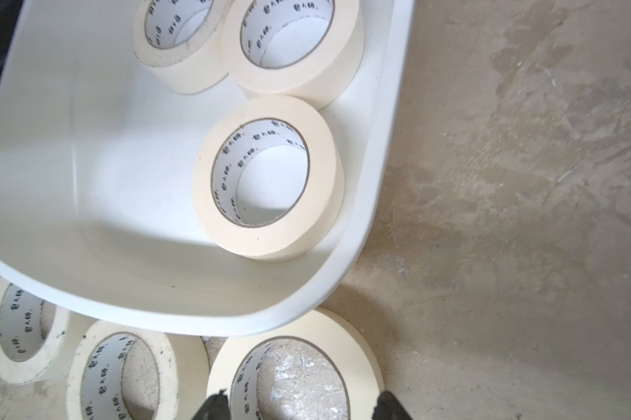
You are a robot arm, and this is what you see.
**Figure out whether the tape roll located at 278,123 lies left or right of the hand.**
Left

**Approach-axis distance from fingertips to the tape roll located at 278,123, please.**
Approximately 174 millimetres

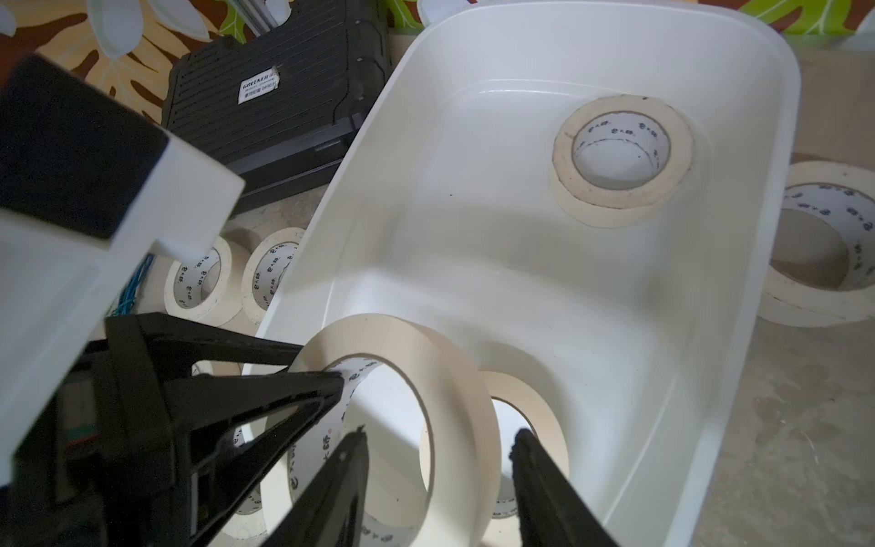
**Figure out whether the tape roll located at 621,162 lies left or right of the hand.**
Right

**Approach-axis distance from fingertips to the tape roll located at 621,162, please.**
Approximately 269 millimetres

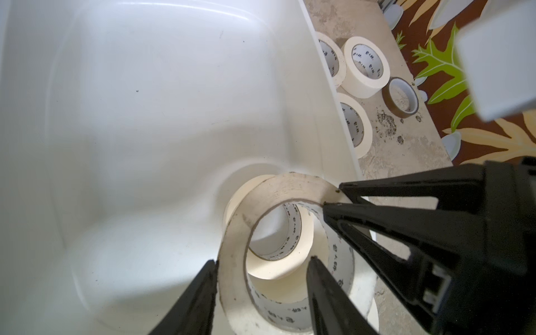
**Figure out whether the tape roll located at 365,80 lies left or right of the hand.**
Right

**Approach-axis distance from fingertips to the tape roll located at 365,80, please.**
Approximately 334 millimetres

